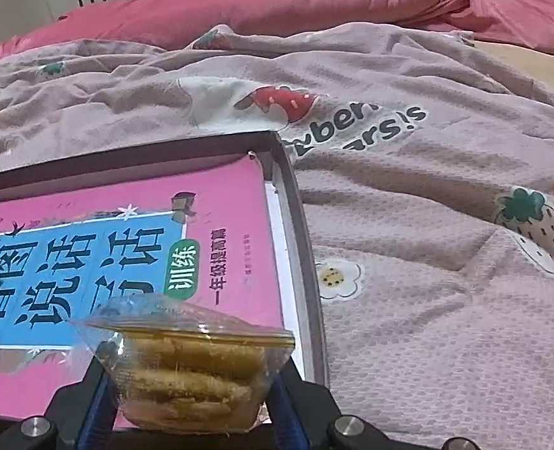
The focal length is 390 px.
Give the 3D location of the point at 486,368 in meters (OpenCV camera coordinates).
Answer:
(0.103, 0.064, 0.157)

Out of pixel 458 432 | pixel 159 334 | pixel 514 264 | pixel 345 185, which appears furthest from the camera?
pixel 345 185

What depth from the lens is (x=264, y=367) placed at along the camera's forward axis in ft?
0.31

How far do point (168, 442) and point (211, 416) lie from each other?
0.06 metres

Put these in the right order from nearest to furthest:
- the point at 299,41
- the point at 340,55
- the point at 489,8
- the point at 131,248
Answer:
1. the point at 131,248
2. the point at 340,55
3. the point at 299,41
4. the point at 489,8

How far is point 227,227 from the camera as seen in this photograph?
0.26 m

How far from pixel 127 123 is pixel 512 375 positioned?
0.40 m

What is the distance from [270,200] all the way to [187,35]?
0.47 m

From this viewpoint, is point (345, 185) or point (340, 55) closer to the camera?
point (345, 185)

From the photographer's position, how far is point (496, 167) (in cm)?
25.7

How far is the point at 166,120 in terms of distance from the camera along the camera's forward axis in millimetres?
391

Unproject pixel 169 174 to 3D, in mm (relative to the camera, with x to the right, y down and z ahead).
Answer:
(-86, -42, 310)

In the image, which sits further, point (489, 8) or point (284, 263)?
point (489, 8)

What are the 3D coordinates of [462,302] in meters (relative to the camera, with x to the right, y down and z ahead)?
(0.108, 0.041, 0.203)

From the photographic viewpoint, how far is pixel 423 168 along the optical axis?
0.862 feet

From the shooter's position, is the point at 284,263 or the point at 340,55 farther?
the point at 340,55

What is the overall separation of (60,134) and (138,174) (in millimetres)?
144

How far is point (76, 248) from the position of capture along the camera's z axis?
9.66 inches

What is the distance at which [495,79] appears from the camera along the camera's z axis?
1.295 feet

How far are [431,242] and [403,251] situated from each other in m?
0.02

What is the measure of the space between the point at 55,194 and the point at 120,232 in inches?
4.00

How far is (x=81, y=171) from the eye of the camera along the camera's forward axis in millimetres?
303

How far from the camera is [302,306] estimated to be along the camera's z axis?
195 mm
